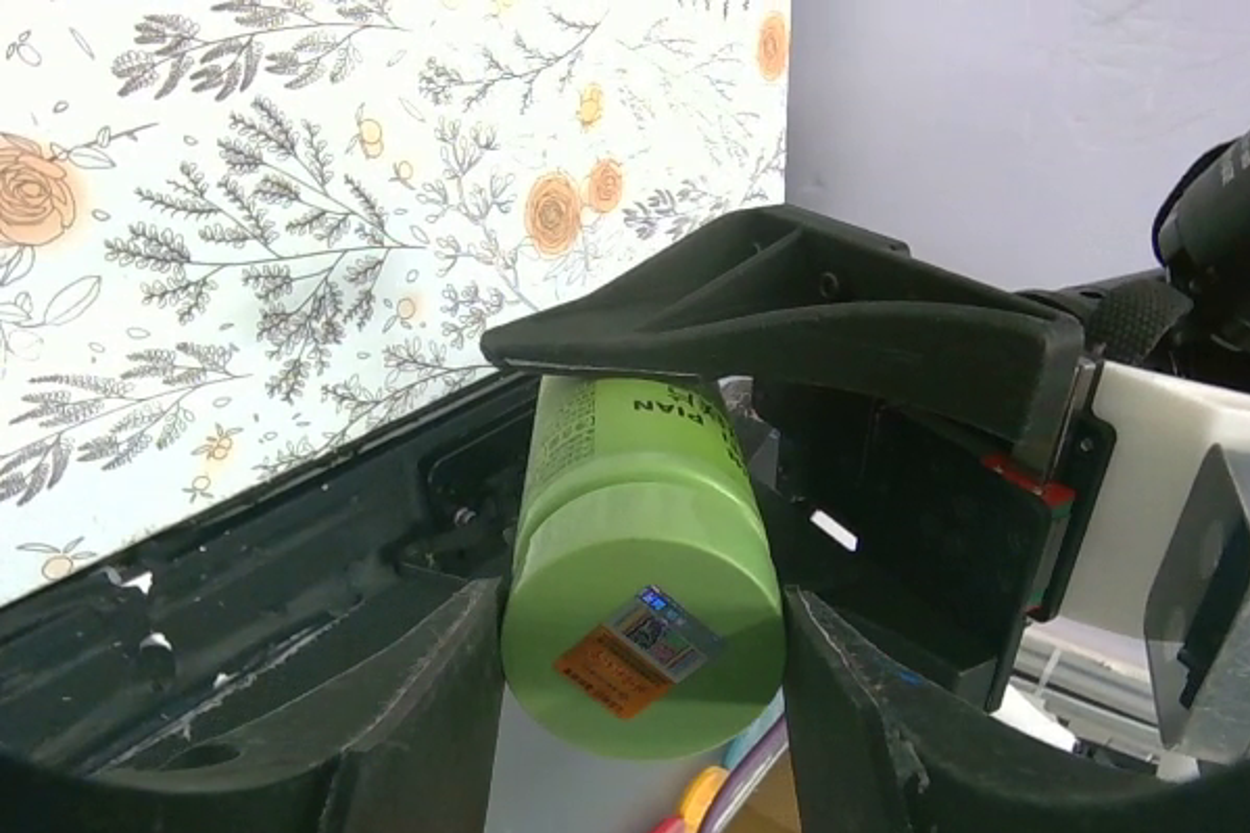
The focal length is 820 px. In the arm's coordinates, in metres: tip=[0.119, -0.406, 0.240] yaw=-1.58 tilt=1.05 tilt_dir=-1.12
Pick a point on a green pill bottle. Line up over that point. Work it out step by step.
Green pill bottle: pixel (641, 631)
Where the gripper would land: (71, 389)
Error right in the image: about -0.011 m (measured parallel to the ground, though from here the point appears right of the landing spot)
Error up in the image: about 0.005 m (measured parallel to the ground, though from here the point appears below the landing spot)
Image right, in the arm's axes = (cos(yaw), sin(yaw)) = (cos(-1.58), sin(-1.58)) = (-0.009, -1.000)
Image up, in the arm's axes = (-sin(yaw), cos(yaw)) = (1.000, -0.009)
Move = error right * image right + error up * image up = -0.011 * (-0.009, -1.000) + 0.005 * (1.000, -0.009) = (0.005, 0.011) m
Goal = tip + move = (0.119, -0.406) + (0.005, 0.011) = (0.124, -0.395) m
Length of the move = sqrt(0.005^2 + 0.011^2) = 0.012 m
Lined up already (within 0.02 m)? 0.012 < 0.02, so yes
